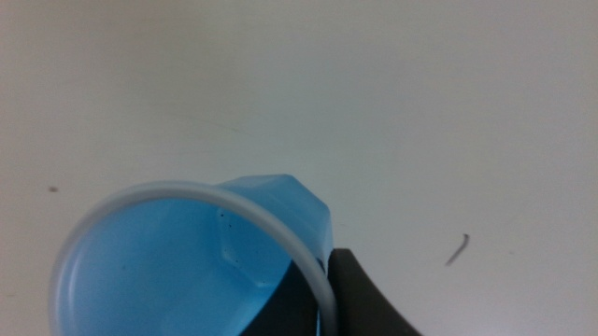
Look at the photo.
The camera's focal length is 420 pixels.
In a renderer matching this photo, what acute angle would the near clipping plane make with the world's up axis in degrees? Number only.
82
